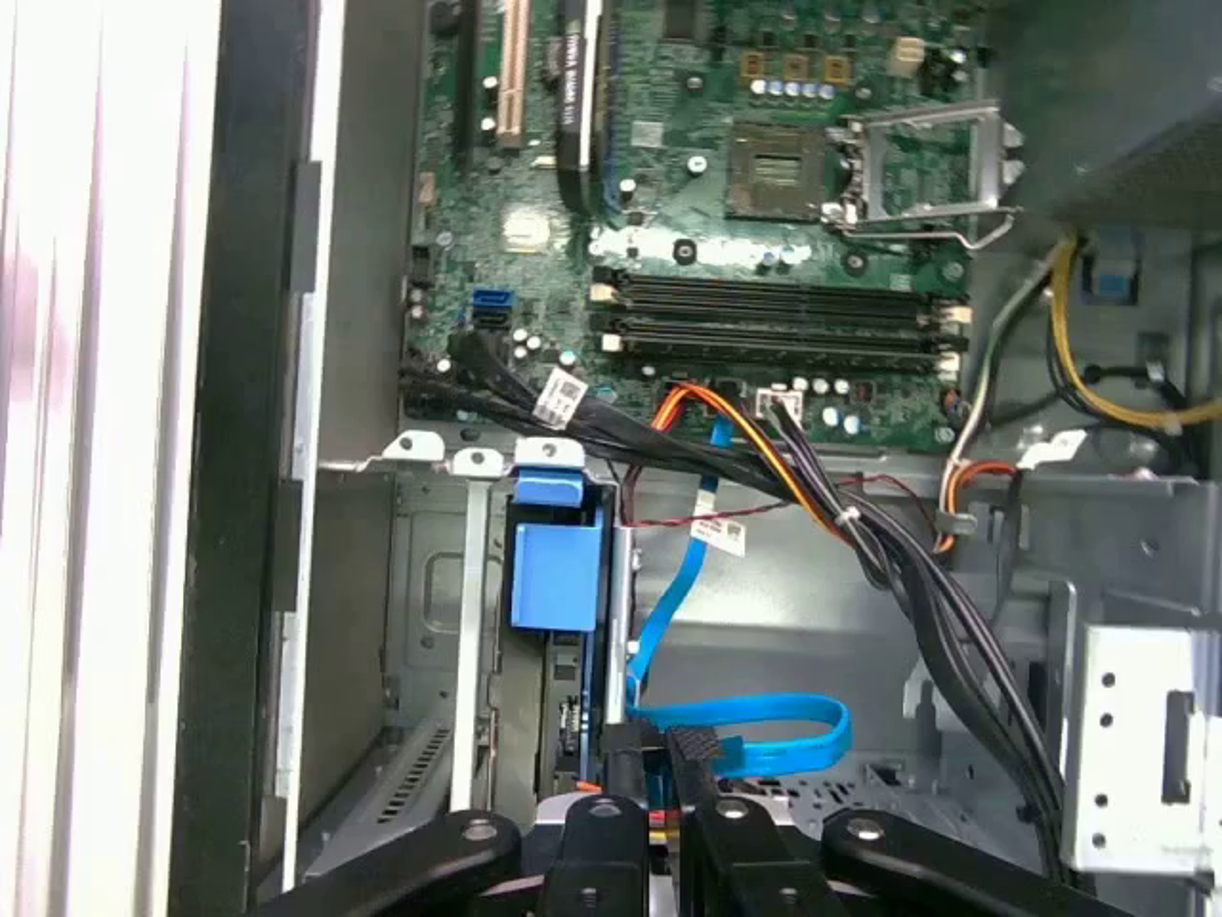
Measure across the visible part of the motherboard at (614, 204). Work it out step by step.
Real size ≈ 23.5 cm
Edges: (417, 192), (960, 227)
Size in the image = √((960 - 417)² + (227 - 192)²) = 544 px
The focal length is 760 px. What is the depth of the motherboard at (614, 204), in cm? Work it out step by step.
Distance from the camera = focal length · real size / size in the image = 760 · 23.5 / 544 = 32.8 cm
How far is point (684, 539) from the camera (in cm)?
34.4
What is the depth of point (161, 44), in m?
0.352
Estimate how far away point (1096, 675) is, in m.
0.185
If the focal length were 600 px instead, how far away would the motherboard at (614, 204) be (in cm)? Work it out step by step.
Distance from the camera = focal length · real size / size in the image = 600 · 23.5 / 544 = 25.9 cm
